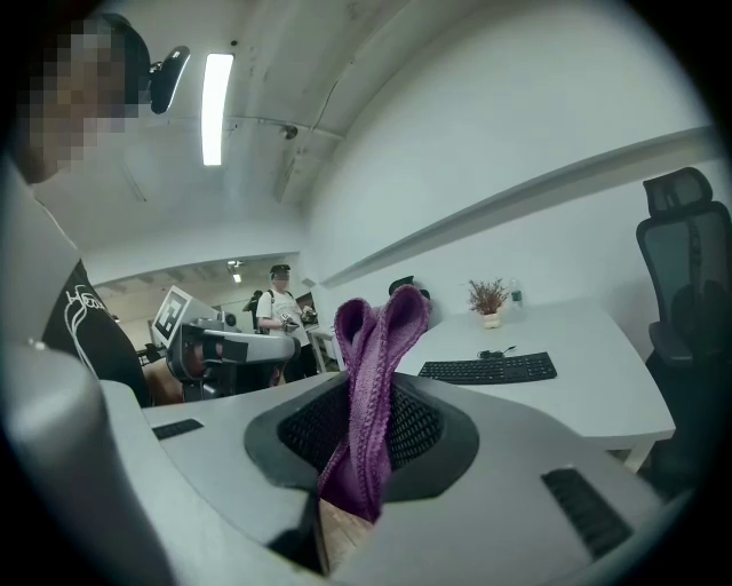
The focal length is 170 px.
- Which is nearer in depth, the keyboard at pixel <488, 369> or point <353, 267>?
A: the keyboard at pixel <488, 369>
B: point <353, 267>
- A
- How far off is point <219, 214> from whoever took this picture?
A: 101.9 cm
B: 440.0 cm
C: 211.7 cm
- C
- what depth is point <262, 174> at
A: 57.1 cm
B: 137.4 cm
C: 88.6 cm
D: 213.2 cm
- D
- From the camera, how far is point <524, 221>?
A: 817.0 cm
B: 81.9 cm
C: 176.3 cm
D: 379.5 cm
- B
